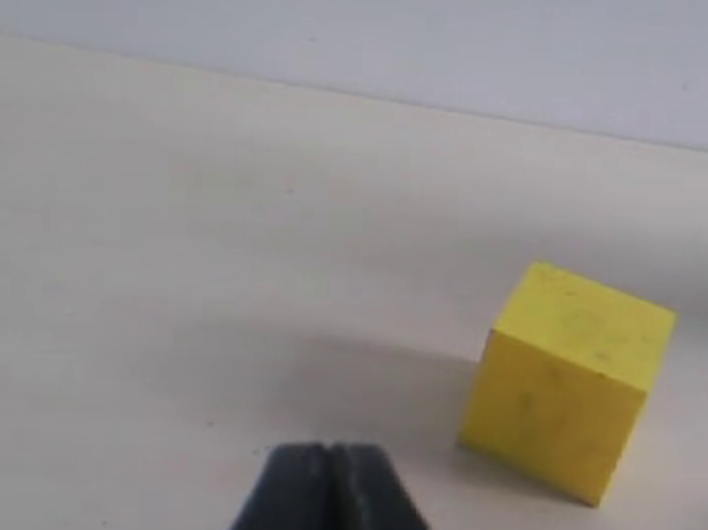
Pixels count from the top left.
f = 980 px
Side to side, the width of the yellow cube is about 60mm.
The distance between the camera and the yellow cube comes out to 362mm.
